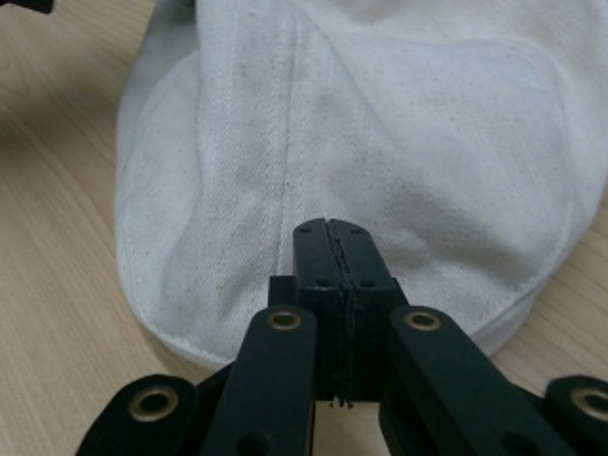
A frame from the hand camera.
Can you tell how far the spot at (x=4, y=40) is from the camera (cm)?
About 27.8 cm.

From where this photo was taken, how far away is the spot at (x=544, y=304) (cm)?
About 11.9 cm.

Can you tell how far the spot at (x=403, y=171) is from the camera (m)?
About 0.108 m.

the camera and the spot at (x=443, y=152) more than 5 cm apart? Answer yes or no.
Yes.

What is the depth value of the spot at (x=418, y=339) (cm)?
About 6.8 cm.

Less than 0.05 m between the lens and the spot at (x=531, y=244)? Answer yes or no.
No.

